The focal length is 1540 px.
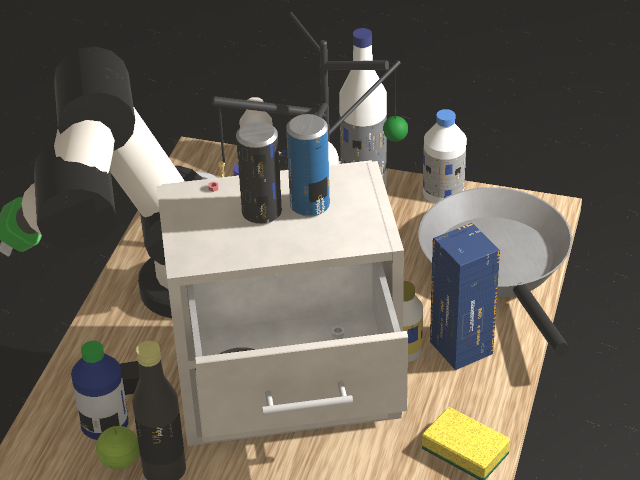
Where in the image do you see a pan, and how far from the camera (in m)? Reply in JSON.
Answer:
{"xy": [519, 240], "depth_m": 2.460}

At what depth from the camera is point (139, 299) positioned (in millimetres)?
2382

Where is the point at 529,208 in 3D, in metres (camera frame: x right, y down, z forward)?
(0.338, -0.051, 2.483)

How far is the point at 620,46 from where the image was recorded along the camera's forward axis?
4.122m

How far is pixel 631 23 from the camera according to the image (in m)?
4.206

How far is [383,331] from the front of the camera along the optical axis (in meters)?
2.023

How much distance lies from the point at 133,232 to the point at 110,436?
1.633 ft

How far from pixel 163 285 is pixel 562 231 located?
2.075 feet

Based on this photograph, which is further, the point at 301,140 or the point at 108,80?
the point at 108,80

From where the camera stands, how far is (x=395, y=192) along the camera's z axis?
256.7 cm

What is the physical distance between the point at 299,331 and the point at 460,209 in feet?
1.699

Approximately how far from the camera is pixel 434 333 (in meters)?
2.269

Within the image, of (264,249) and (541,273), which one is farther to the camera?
(541,273)

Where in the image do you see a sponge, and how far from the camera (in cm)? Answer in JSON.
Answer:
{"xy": [465, 443], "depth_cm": 210.1}

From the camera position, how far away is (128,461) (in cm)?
209.5

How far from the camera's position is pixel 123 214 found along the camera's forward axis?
363.7cm

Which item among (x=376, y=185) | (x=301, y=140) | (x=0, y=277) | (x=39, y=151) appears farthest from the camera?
(x=39, y=151)

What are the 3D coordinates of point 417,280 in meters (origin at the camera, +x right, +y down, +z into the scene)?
(0.152, 0.063, 2.399)

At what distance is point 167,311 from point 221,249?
37.8 centimetres
